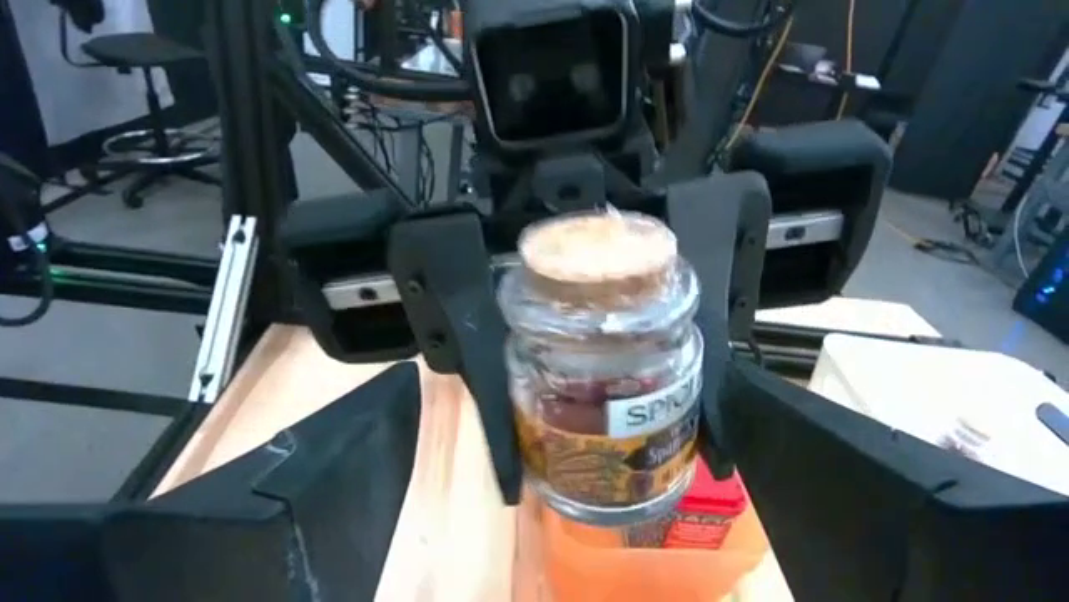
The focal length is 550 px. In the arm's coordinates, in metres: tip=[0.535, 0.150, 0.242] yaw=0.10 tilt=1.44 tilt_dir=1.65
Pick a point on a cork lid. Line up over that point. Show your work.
Cork lid: at (598, 258)
Where the gripper would land: (585, 389)
Error right in the picture ≈ -0.002 m
Error up in the picture ≈ 0.005 m
Picture right, in the arm's axes = (cos(yaw), sin(yaw)) = (cos(0.10), sin(0.10)) = (0.995, 0.100)
Picture up, in the arm's axes = (-sin(yaw), cos(yaw)) = (-0.100, 0.995)
Move = error right × picture right + error up × picture up = -0.002 × (0.995, 0.100) + 0.005 × (-0.100, 0.995) = (-0.002, 0.005) m
Goal = tip + move = (0.535, 0.150) + (-0.002, 0.005) = (0.533, 0.155) m
Distance to move = √((-0.002)² + 0.005²) = 0.005 m
Lined up to begin with (within 0.02 m)? 0.005 < 0.02, so yes
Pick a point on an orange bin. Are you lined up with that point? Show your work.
Orange bin: at (598, 571)
Where the gripper would land: (585, 389)
Error right in the picture ≈ 0.051 m
Error up in the picture ≈ 0.102 m (measured parallel to the ground, though from here the point appears below the landing spot)
Picture right, in the arm's axes = (cos(yaw), sin(yaw)) = (cos(0.10), sin(0.10)) = (0.995, 0.100)
Picture up, in the arm's axes = (-sin(yaw), cos(yaw)) = (-0.100, 0.995)
Move = error right × picture right + error up × picture up = 0.051 × (0.995, 0.100) + 0.102 × (-0.100, 0.995) = (0.041, 0.107) m
Goal = tip + move = (0.535, 0.150) + (0.041, 0.107) = (0.576, 0.257) m
Distance to move = √(0.041² + 0.107²) = 0.115 m
Lined up (within 0.02 m)? 0.115 ≥ 0.02, so no
